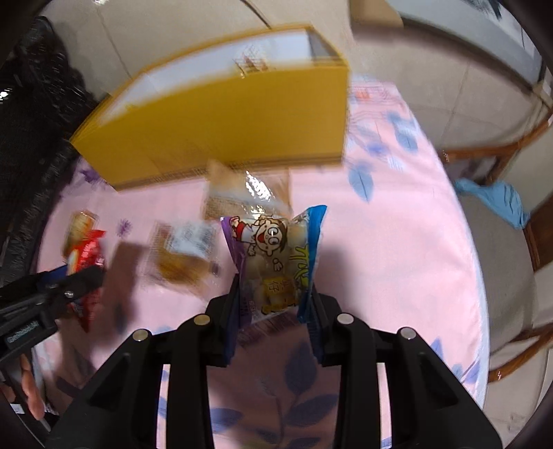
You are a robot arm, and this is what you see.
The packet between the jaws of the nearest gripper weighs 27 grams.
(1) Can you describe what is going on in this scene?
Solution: A black gripper is at a table covered with a leaf-patterned cloth, with a small cartoon-printed packet between its jaws. More small packets and an open box are on the table, and another gripper at the left has a red packet. Wooden chair parts are visible at the right.
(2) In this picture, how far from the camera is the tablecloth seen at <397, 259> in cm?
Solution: 16.3
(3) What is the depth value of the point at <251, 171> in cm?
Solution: 23.0
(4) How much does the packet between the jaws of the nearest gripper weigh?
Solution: It weighs 27 grams.
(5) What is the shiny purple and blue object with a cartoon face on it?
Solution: It is a small packet that looks like a snack bag.
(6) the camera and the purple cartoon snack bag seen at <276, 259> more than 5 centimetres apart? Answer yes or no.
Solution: Yes.
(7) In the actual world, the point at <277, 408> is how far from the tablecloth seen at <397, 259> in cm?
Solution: 16.1
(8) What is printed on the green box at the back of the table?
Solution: The box at the back of the table is yellow, not green, and no printing can be seen on the side facing the camera.
